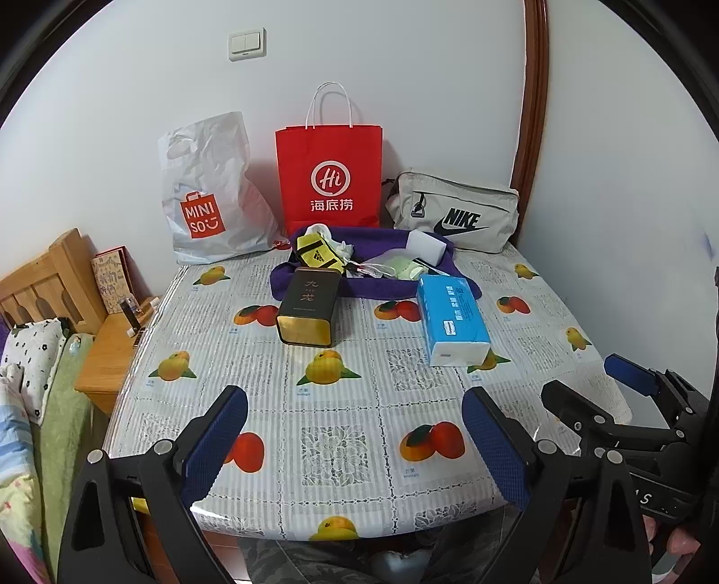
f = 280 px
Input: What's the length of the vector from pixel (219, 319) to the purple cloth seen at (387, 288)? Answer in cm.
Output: 30.4cm.
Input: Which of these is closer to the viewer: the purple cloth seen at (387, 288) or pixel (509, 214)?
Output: The purple cloth seen at (387, 288).
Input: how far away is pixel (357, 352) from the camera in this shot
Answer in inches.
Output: 16.1in.
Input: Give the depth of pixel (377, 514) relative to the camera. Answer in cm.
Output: 23.9cm.
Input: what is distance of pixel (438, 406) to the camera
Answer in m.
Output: 0.341m.
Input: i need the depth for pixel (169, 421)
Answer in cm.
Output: 29.6cm.
